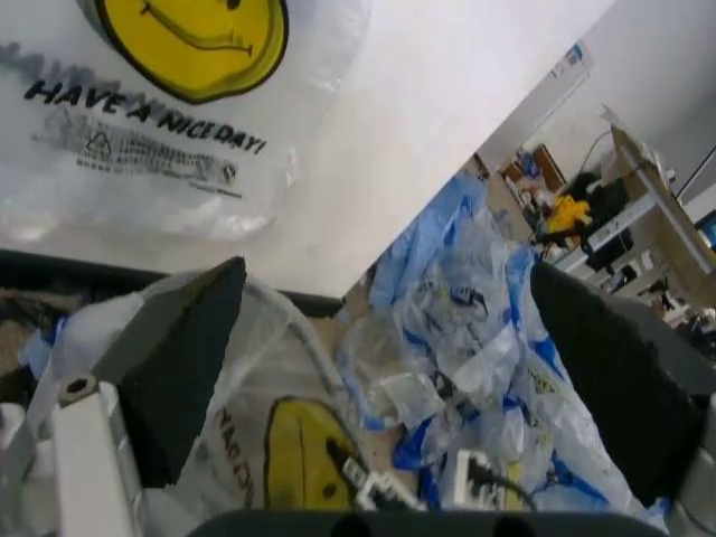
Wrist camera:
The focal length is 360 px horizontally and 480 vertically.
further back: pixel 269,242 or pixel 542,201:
Pixel 542,201.
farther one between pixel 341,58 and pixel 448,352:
Pixel 448,352.
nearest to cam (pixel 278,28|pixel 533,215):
Pixel 278,28.
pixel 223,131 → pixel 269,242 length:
23 cm.
